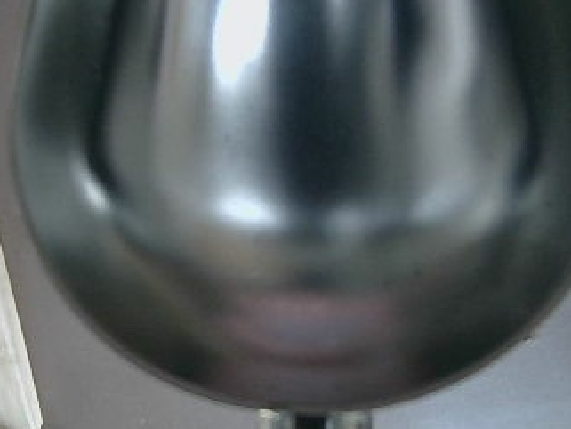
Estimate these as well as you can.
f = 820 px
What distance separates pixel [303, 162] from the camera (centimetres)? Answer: Close to 12.8 centimetres.
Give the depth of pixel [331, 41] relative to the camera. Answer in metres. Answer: I'd estimate 0.132 metres.
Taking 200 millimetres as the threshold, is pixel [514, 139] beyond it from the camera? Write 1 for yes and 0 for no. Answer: 0
